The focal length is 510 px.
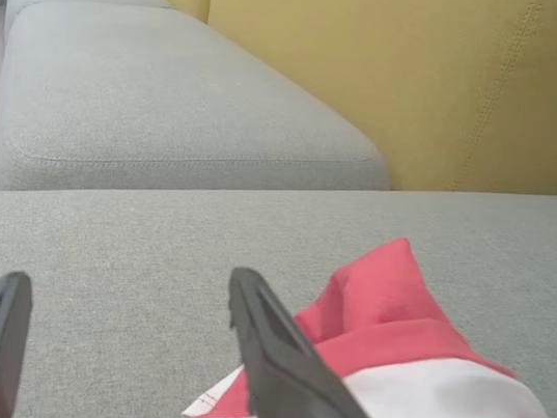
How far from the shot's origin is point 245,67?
999 mm

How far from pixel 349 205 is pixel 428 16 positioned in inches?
16.83

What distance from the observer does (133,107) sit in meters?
0.704

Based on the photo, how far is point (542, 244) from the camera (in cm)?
51.5

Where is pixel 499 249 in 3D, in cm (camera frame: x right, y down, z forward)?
(17.7, 3.5, 48.3)

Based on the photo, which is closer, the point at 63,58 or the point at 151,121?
the point at 151,121

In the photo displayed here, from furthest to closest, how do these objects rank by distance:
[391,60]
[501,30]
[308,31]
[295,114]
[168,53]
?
[308,31] → [168,53] → [391,60] → [295,114] → [501,30]

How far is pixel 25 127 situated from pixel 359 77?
22.35 inches

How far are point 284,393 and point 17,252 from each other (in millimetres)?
313

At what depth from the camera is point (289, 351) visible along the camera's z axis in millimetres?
84

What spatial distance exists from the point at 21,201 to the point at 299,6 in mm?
870

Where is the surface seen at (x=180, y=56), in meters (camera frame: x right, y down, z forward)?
(-0.179, -0.287, 0.955)

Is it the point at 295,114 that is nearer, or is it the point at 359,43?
the point at 295,114

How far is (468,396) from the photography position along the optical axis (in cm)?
19.3

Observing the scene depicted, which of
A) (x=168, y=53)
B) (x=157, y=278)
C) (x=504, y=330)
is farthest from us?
(x=168, y=53)

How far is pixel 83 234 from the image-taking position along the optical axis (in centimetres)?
37.2

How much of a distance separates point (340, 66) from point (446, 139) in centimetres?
27.7

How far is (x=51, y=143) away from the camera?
0.598 meters

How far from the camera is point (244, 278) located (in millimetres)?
101

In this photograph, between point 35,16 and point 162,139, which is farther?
point 35,16

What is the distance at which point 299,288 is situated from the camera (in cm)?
36.2

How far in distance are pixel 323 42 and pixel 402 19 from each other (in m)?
0.210

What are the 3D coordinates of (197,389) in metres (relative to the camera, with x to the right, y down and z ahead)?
(-0.041, 0.097, 0.266)
